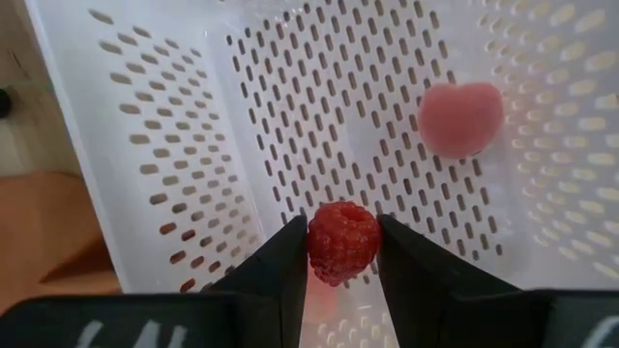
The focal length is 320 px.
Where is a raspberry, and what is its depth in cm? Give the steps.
Location: (340, 241)
Endpoints: (344, 201), (344, 281)
Apparent size = 281 - 201 = 80 px
Physical size: about 2.5 cm
Distance = focal length * physical size / apparent size = 320 * 2.5 / 80 = 10.0 cm
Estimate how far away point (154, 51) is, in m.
0.129
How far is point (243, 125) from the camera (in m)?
0.167
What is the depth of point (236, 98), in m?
0.166
